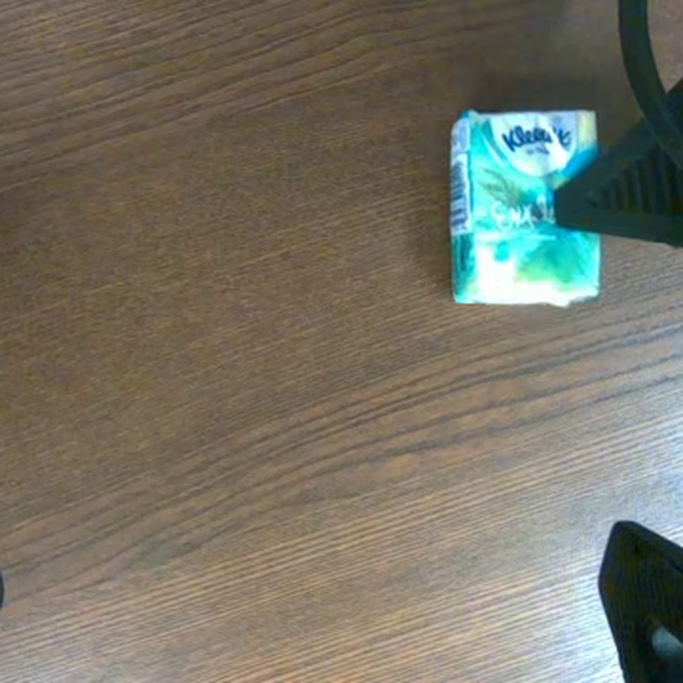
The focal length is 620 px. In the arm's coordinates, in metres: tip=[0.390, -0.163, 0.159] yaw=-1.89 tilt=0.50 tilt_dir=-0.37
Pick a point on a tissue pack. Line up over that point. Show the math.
Tissue pack: pixel (524, 262)
Going straight down, the gripper lands at: (292, 439)
Offset right in the image: about 0.090 m
Offset up in the image: about 0.072 m
Image right, in the arm's axes = (cos(yaw), sin(yaw)) = (cos(-1.89), sin(-1.89)) = (-0.314, -0.949)
Image up, in the arm's axes = (-sin(yaw), cos(yaw)) = (0.949, -0.314)
Move = offset right * image right + offset up * image up = 0.090 * (-0.314, -0.949) + 0.072 * (0.949, -0.314) = (0.040, -0.108) m
Target = tip + move = (0.390, -0.163) + (0.040, -0.108) = (0.430, -0.271) m
Distance to move = sqrt(0.040^2 + (-0.108)^2) = 0.115 m
Already lined up (within 0.02 m)? 0.115 >= 0.02, so no
